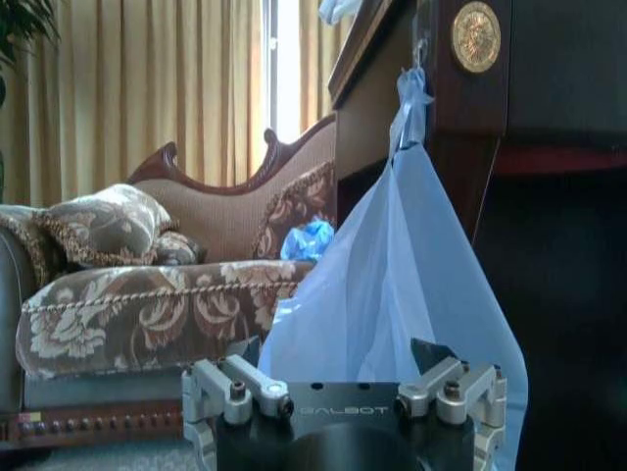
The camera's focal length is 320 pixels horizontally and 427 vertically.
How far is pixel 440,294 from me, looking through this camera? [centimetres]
28.9 centimetres
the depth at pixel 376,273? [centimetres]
26.4 centimetres
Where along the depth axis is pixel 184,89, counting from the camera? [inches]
98.1 inches
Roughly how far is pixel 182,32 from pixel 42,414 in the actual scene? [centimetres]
223.2 centimetres
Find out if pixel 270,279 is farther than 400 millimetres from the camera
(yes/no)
yes
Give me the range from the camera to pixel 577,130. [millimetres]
288 millimetres
